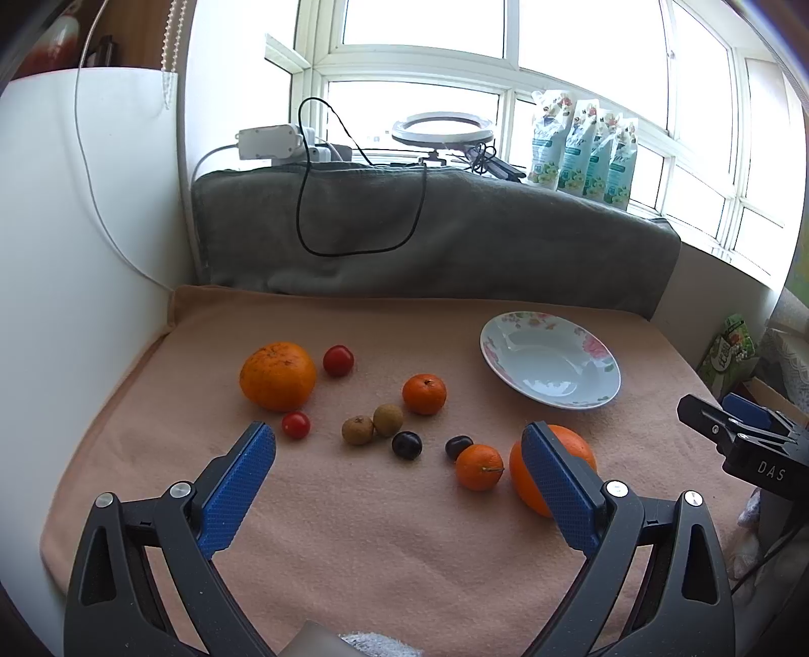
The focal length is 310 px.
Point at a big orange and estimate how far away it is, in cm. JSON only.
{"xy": [279, 375], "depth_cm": 25.5}
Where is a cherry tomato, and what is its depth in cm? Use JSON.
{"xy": [338, 361], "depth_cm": 31.7}
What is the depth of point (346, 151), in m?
0.39
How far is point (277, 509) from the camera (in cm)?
19.2
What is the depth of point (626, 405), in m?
0.29
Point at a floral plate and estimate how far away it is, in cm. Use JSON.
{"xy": [546, 357], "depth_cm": 35.8}
